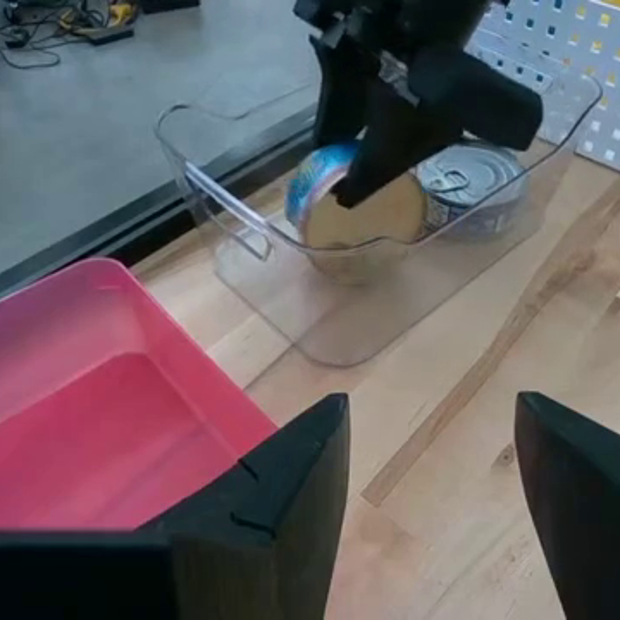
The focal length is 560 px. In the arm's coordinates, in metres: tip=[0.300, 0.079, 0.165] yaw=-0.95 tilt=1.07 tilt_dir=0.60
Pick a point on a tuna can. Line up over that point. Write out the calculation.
Tuna can: at (326, 190)
Going straight down, the gripper lands: below the image
Gap right in the image ≈ -0.040 m
Gap up in the image ≈ 0.213 m
Image right, in the arm's axes = (cos(yaw), sin(yaw)) = (cos(-0.95), sin(-0.95)) = (0.582, -0.813)
Image up, in the arm's axes = (-sin(yaw), cos(yaw)) = (0.813, 0.582)
Move = gap right * image right + gap up * image up = -0.040 * (0.582, -0.813) + 0.213 * (0.813, 0.582) = (0.150, 0.156) m
Goal = tip + move = (0.300, 0.079) + (0.150, 0.156) = (0.450, 0.235) m
Length of the move = sqrt(0.150^2 + 0.156^2) = 0.216 m
Lined up to begin with (within 0.02 m)? 0.216 >= 0.02, so no
